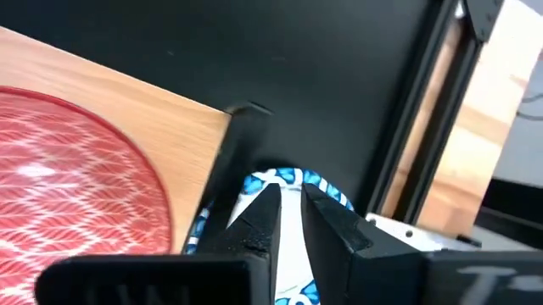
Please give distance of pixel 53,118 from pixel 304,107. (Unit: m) 0.228 m.
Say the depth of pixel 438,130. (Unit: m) 0.337 m.
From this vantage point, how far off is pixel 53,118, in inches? 8.5 in.
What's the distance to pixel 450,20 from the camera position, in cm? 32.3 cm.
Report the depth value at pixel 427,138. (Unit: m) 0.338 m.
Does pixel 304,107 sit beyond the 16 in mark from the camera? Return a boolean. False
